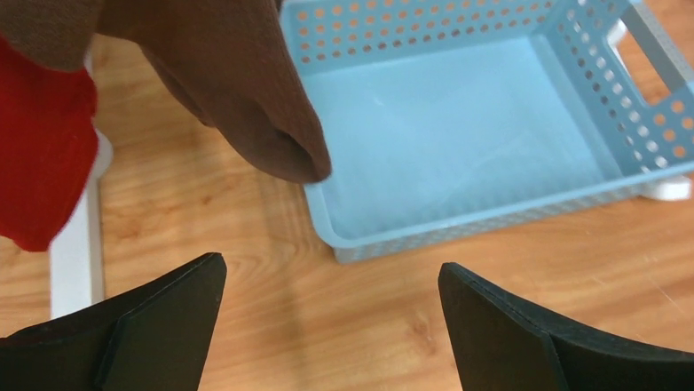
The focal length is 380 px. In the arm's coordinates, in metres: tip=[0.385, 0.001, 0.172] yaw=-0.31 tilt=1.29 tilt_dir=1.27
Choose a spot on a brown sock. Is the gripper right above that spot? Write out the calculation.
Brown sock: pixel (208, 40)
Going straight down, the gripper lands at: (335, 324)
Offset right in the picture ≈ -0.050 m
Offset up in the picture ≈ 0.087 m
Picture right, in the arm's axes = (cos(yaw), sin(yaw)) = (cos(-0.31), sin(-0.31)) = (0.952, -0.305)
Picture up, in the arm's axes = (-sin(yaw), cos(yaw)) = (0.305, 0.952)
Move = offset right × picture right + offset up × picture up = -0.050 × (0.952, -0.305) + 0.087 × (0.305, 0.952) = (-0.021, 0.098) m
New position = tip + move = (0.385, 0.001) + (-0.021, 0.098) = (0.364, 0.099) m
Distance to move = √((-0.021)² + 0.098²) = 0.100 m
Lined up (within 0.02 m)? 0.100 ≥ 0.02, so no
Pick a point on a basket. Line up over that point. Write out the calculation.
Basket: pixel (493, 128)
Going straight down, the gripper lands at: (335, 324)
Offset right in the picture ≈ 0.146 m
Offset up in the picture ≈ 0.179 m
Picture right, in the arm's axes = (cos(yaw), sin(yaw)) = (cos(-0.31), sin(-0.31)) = (0.952, -0.305)
Picture up, in the arm's axes = (-sin(yaw), cos(yaw)) = (0.305, 0.952)
Move = offset right × picture right + offset up × picture up = 0.146 × (0.952, -0.305) + 0.179 × (0.305, 0.952) = (0.194, 0.126) m
New position = tip + move = (0.385, 0.001) + (0.194, 0.126) = (0.579, 0.127) m
Distance to move = √(0.194² + 0.126²) = 0.231 m
Lined up already (within 0.02 m)? 0.231 ≥ 0.02, so no
